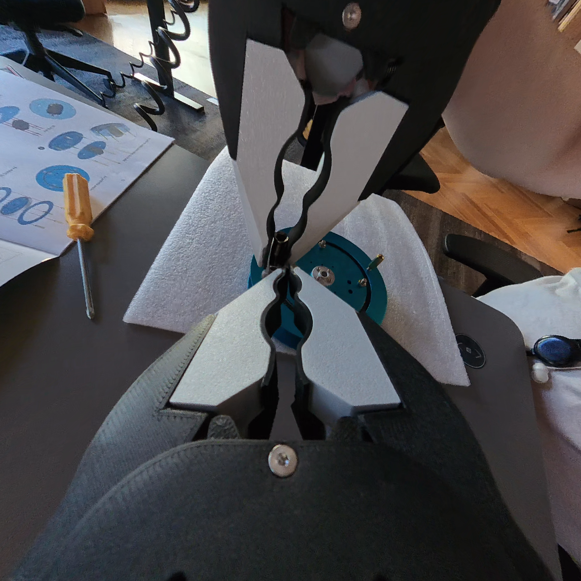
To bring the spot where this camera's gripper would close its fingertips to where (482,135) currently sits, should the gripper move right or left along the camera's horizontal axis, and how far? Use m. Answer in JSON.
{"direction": "right", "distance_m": 0.169}

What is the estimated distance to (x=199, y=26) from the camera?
2.716 metres

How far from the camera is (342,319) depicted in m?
0.093

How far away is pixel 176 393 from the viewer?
6.7 centimetres

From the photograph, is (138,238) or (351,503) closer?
(351,503)

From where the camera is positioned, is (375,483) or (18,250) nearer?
(375,483)

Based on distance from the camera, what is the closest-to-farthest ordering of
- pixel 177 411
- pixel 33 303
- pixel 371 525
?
pixel 371 525 < pixel 177 411 < pixel 33 303

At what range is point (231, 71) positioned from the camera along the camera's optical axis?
0.299 ft

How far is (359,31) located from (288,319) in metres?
0.146

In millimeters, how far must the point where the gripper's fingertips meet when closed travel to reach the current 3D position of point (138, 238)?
156

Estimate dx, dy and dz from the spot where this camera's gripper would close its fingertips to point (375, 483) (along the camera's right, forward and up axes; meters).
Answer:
(0.017, -0.106, -0.051)

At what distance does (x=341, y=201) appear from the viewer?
12.1 cm

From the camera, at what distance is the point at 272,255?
0.487ft

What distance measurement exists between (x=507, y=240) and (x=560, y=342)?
209.4 cm

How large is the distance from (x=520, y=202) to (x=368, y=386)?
10.334 ft

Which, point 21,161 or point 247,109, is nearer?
point 247,109

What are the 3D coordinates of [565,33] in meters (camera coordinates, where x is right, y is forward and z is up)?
(2.300, 2.039, 2.148)

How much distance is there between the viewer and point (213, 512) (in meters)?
0.043

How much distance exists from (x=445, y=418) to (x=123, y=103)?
224.8 cm

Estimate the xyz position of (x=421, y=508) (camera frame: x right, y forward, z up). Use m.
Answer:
(0.023, 0.044, -0.039)

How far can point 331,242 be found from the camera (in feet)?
0.769

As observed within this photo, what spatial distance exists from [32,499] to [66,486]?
0.013m

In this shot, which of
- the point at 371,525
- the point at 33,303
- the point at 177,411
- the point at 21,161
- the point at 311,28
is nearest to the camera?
the point at 371,525

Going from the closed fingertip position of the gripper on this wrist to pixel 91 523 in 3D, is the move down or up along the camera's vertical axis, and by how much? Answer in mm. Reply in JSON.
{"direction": "down", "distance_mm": 55}

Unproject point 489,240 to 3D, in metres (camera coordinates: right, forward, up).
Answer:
(1.423, 1.741, 0.358)

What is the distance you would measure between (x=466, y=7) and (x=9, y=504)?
0.275m

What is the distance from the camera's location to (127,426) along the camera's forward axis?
6.0cm
